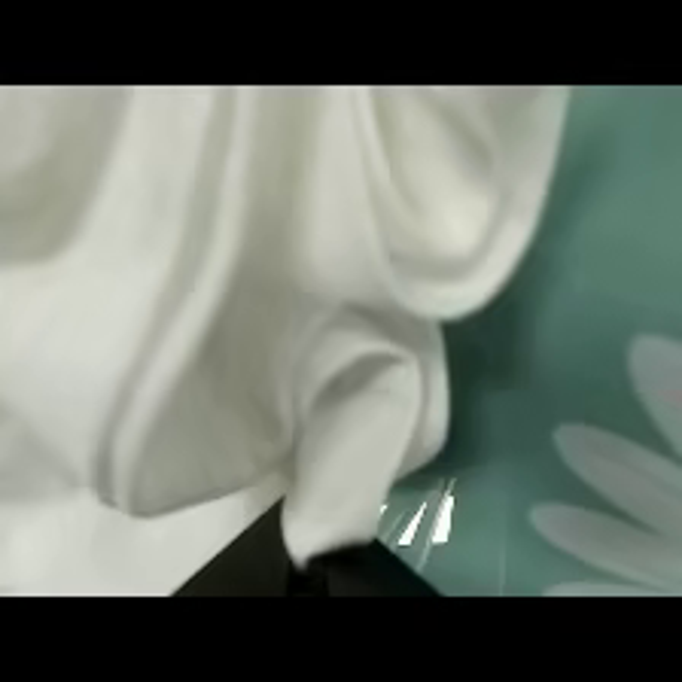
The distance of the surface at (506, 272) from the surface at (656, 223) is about 2.5cm.
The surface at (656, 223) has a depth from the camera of 10.9cm.
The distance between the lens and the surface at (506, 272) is 12.4cm.
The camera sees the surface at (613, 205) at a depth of 11.1cm.
